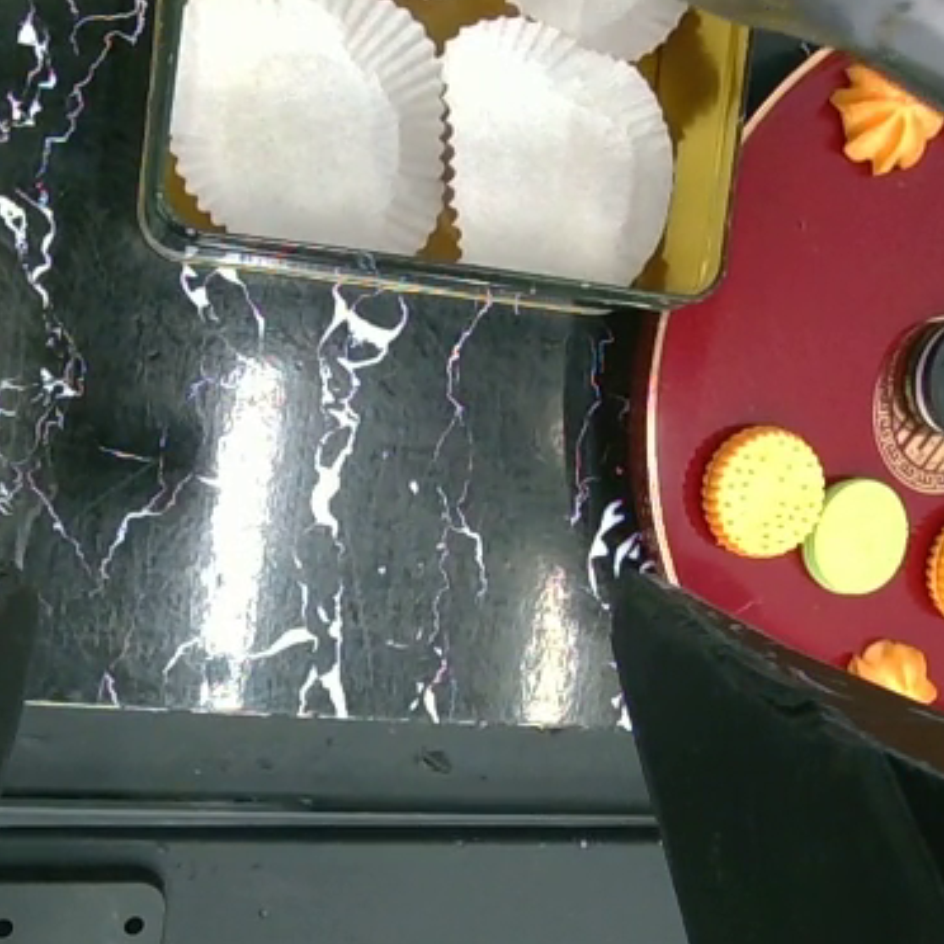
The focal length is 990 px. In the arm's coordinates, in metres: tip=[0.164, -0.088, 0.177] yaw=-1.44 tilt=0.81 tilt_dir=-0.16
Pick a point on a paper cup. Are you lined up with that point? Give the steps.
Paper cup: at (559, 140)
Spot straight below the gripper: (179, 474)
Offset right in the image ≈ 0.124 m
Offset up in the image ≈ 0.110 m
Image right, in the arm's axes = (cos(yaw), sin(yaw)) = (cos(-1.44), sin(-1.44)) = (0.130, -0.991)
Image up, in the arm's axes = (-sin(yaw), cos(yaw)) = (0.991, 0.130)
Move = offset right × image right + offset up × image up = 0.124 × (0.130, -0.991) + 0.110 × (0.991, 0.130) = (0.125, -0.109) m
New position = tip + move = (0.164, -0.088) + (0.125, -0.109) = (0.289, -0.197) m
Distance to move = √(0.125² + (-0.109)²) = 0.166 m
Lined up (within 0.02 m)? 0.166 ≥ 0.02, so no
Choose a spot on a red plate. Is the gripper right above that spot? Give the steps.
Red plate: at (848, 255)
Spot straight below the gripper: (179, 474)
Offset right in the image ≈ 0.250 m
Offset up in the image ≈ 0.079 m
Image right, in the arm's axes = (cos(yaw), sin(yaw)) = (cos(-1.44), sin(-1.44)) = (0.130, -0.991)
Image up, in the arm's axes = (-sin(yaw), cos(yaw)) = (0.991, 0.130)
Move = offset right × image right + offset up × image up = 0.250 × (0.130, -0.991) + 0.079 × (0.991, 0.130) = (0.111, -0.237) m
New position = tip + move = (0.164, -0.088) + (0.111, -0.237) = (0.275, -0.325) m
Distance to move = √(0.111² + (-0.237)²) = 0.262 m
Lined up (within 0.02 m)? 0.262 ≥ 0.02, so no
